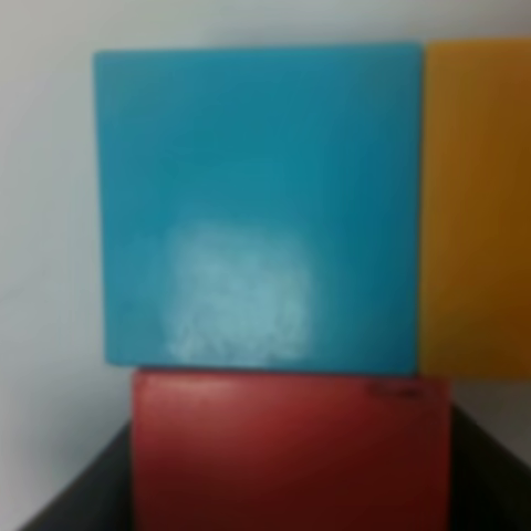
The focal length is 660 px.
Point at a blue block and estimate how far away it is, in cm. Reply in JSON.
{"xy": [260, 168], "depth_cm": 8.6}
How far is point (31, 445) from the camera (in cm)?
11.4
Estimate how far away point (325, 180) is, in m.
0.086
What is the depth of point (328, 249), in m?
0.087
